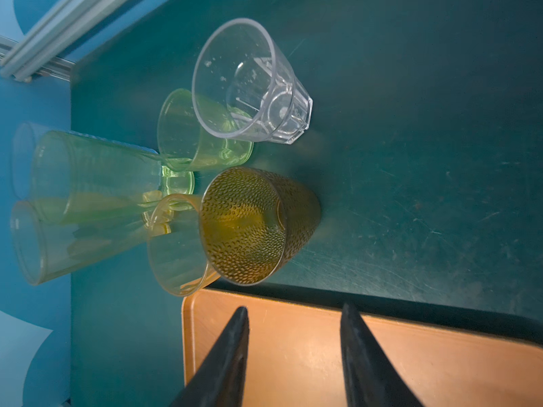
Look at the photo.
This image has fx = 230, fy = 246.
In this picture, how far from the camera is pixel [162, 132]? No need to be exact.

237 millimeters

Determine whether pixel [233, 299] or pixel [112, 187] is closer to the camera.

pixel [112, 187]

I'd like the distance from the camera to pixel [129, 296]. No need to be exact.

433 millimeters

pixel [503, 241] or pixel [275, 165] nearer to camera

pixel [503, 241]

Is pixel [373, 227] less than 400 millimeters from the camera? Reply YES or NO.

YES

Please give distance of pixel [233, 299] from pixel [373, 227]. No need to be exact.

189 millimeters

